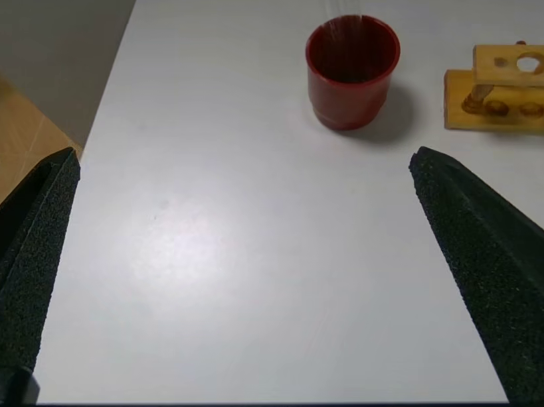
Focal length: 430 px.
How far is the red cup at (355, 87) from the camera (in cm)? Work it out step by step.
Real size ~ 11.0 cm
Endpoints: (350, 15), (358, 127)
Size in pixels = sqrt((358 - 350)**2 + (127 - 15)**2) = 112 px
Distance from the camera = focal length * real size / size in pixels = 430 * 11.0 / 112 = 42.2 cm
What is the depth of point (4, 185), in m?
1.578
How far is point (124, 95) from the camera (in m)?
0.539
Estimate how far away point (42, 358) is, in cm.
42.4
